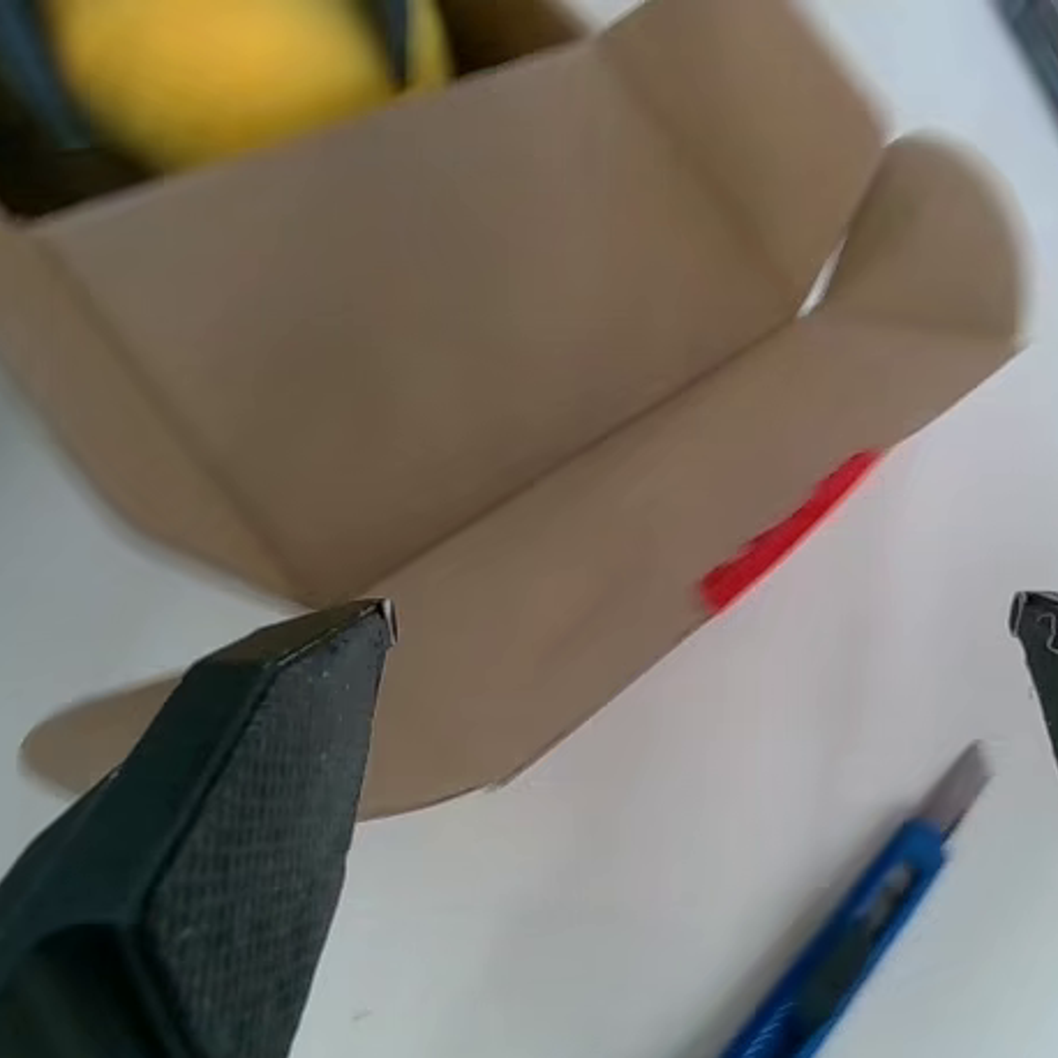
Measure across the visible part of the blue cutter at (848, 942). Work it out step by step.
Actual size: about 1.3 cm
Endpoints: (826, 925), (877, 965)
Apparent size = sqrt((877 - 826)^2 + (965 - 925)^2) = 65 px
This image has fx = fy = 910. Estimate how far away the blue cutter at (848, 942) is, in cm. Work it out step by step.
Depth = focal length * actual size / apparent size = 910 * 1.3 / 65 = 18.2 cm
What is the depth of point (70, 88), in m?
0.188
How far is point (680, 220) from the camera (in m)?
0.252
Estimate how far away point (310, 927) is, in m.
0.079
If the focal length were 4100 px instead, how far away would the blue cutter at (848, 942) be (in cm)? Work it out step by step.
Depth = focal length * actual size / apparent size = 4100 * 1.3 / 65 = 82.0 cm
